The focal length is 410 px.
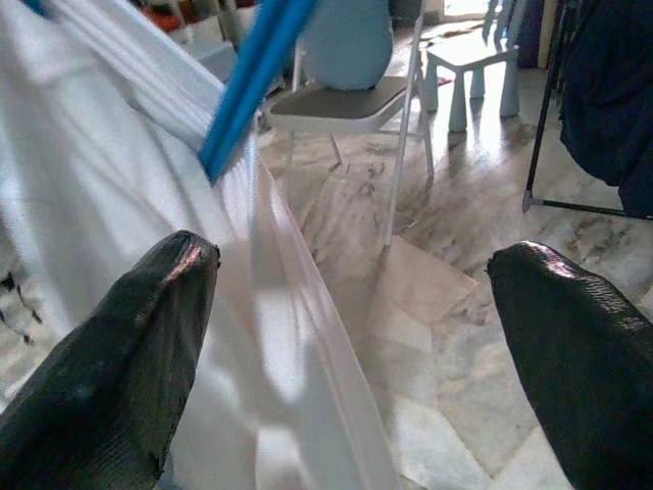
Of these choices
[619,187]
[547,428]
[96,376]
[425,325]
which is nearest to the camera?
[96,376]

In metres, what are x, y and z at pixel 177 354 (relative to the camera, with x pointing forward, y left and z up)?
(0.076, 0.028, -0.021)

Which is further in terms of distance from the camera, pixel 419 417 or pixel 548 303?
pixel 419 417

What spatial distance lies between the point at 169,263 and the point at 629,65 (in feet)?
2.36

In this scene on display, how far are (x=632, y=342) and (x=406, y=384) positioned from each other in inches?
35.44

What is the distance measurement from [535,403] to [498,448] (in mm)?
837

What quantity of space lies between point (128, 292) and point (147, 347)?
1.3 cm

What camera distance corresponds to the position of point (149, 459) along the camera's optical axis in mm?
68

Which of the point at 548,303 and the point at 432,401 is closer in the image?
the point at 548,303

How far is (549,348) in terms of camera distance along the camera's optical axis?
7.6cm

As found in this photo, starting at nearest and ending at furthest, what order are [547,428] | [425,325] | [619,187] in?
1. [547,428]
2. [619,187]
3. [425,325]

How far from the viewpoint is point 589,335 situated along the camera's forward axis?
66mm

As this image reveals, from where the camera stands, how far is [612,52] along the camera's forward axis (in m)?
0.59

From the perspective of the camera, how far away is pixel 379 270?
3.804 ft

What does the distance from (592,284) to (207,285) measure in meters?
0.08

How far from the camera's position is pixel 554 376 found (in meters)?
0.07

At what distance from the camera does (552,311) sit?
7.6cm

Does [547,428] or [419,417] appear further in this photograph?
[419,417]

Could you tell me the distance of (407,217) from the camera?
1.30 metres

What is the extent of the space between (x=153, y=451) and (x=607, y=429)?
0.238 ft

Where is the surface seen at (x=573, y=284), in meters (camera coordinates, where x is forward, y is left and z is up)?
(0.075, -0.045, -0.008)

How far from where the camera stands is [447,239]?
1.20 meters

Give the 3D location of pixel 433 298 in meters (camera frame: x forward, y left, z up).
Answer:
(1.049, -0.270, -0.145)
